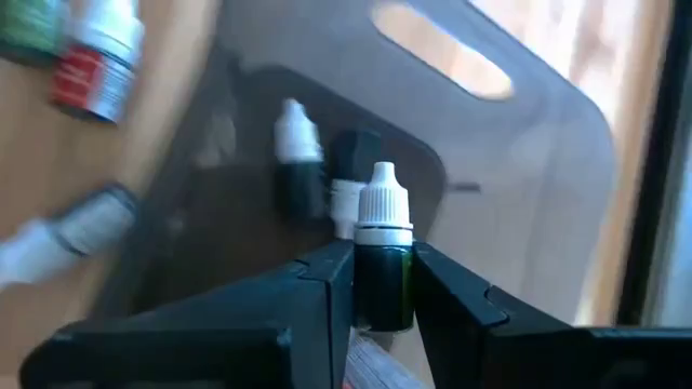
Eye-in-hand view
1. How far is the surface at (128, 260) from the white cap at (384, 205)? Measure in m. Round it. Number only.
0.10
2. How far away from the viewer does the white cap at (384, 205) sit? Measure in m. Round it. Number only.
0.10
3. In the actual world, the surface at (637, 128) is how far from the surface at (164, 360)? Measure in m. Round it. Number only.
0.32
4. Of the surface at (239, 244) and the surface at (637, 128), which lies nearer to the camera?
surface at (239, 244)
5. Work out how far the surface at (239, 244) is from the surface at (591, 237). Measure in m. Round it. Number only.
0.23
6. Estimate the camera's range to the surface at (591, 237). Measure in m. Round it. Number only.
0.24
